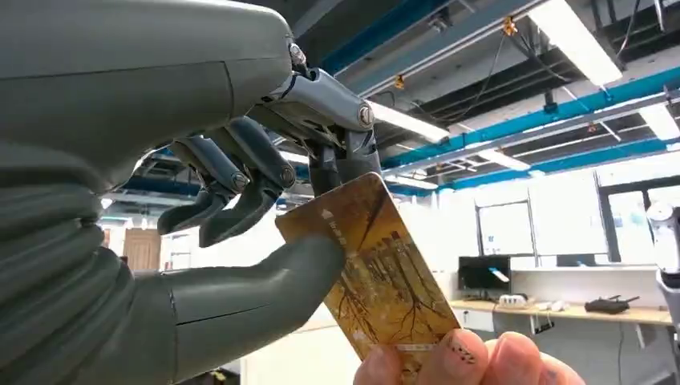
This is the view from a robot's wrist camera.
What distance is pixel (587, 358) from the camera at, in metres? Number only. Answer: 2.02
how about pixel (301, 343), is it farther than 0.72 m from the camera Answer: no
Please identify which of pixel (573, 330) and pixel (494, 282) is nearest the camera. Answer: pixel (573, 330)
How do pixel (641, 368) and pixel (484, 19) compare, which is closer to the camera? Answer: pixel (641, 368)
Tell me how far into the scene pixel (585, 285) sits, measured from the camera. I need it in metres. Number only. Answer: 2.24
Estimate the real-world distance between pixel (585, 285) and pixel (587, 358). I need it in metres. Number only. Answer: 0.46
